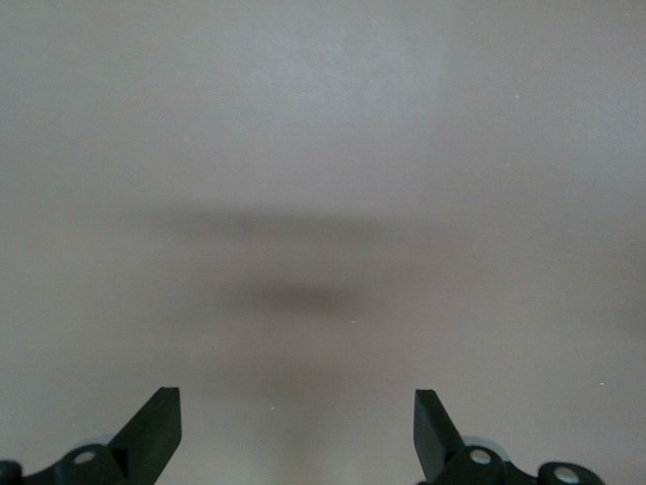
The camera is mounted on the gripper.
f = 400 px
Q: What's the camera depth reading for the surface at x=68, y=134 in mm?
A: ~424 mm
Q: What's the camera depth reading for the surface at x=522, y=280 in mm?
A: ~493 mm
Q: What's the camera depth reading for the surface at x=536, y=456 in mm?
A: ~567 mm
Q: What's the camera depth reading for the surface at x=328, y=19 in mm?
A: ~407 mm
